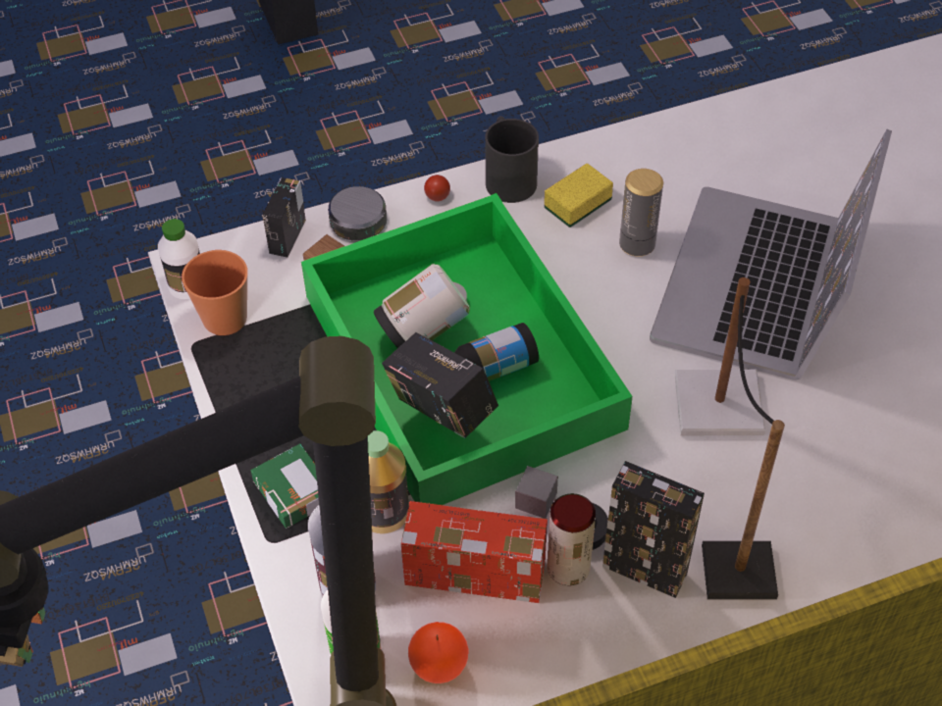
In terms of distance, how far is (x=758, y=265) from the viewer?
2.08m

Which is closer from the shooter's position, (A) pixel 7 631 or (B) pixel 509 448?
(A) pixel 7 631

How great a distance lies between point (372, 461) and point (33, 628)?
108.7 centimetres

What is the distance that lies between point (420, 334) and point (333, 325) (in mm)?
140

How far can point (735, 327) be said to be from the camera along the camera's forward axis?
1.80 m

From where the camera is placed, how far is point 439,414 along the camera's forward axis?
1839 millimetres

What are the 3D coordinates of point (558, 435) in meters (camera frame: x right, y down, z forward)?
(0.112, 0.106, 1.854)

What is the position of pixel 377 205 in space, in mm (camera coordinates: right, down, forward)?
(-137, -216, 2130)

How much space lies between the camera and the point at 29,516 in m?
1.23

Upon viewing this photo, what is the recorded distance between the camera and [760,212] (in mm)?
2143

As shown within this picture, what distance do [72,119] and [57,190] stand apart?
0.23 m

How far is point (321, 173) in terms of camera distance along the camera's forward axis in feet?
10.53

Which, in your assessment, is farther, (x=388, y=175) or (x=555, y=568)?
(x=388, y=175)

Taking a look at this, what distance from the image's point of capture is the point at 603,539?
181.1cm

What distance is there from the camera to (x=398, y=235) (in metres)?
2.04

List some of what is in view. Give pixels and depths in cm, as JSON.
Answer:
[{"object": "can", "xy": [570, 538], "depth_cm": 168.8}, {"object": "cup", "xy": [218, 281], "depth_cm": 203.5}]

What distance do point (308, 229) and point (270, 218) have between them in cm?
10.3
